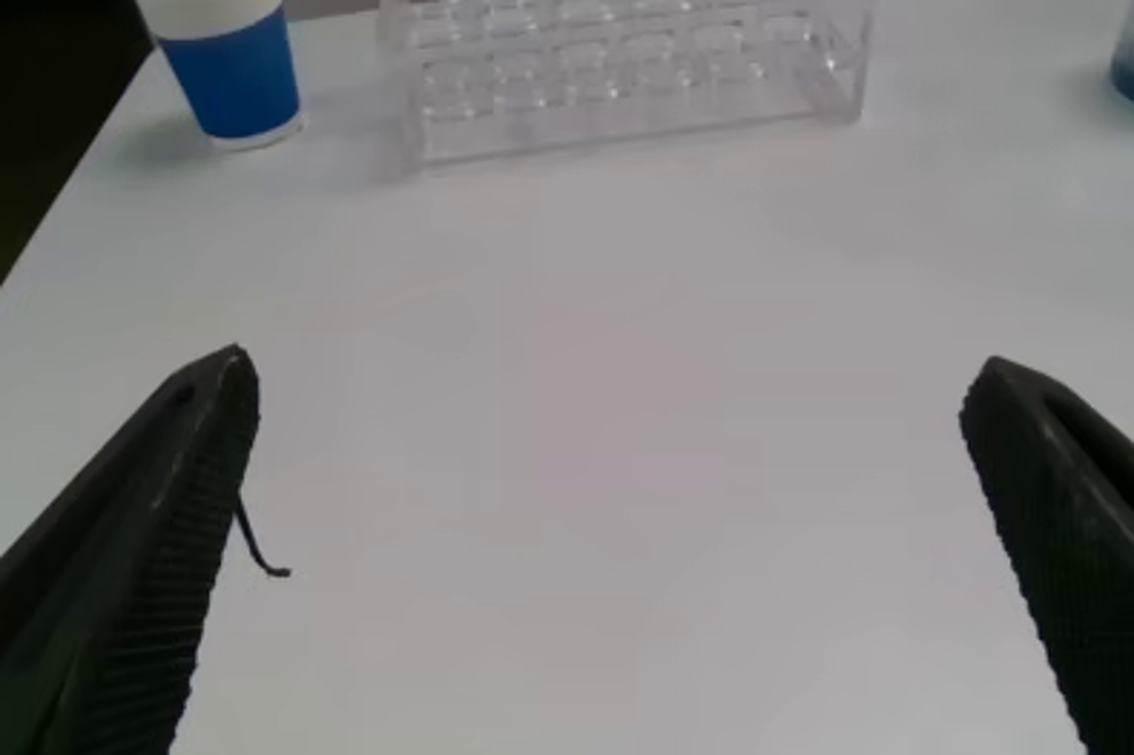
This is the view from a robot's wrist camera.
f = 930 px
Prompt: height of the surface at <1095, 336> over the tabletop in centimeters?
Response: 0.0 cm

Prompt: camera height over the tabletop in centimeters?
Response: 24.5 cm

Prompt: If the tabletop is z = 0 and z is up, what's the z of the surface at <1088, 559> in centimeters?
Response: 16.6 cm

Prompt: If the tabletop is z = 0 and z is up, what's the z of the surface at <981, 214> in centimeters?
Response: 0.0 cm

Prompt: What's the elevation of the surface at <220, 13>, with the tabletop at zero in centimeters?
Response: 7.7 cm

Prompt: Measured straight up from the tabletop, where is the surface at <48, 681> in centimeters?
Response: 18.6 cm

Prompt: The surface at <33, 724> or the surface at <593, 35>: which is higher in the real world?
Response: The surface at <33, 724>

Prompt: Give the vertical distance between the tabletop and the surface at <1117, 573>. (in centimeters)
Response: 16.9 cm

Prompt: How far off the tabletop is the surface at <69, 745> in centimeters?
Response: 18.4 cm

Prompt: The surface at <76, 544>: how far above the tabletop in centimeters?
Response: 18.3 cm

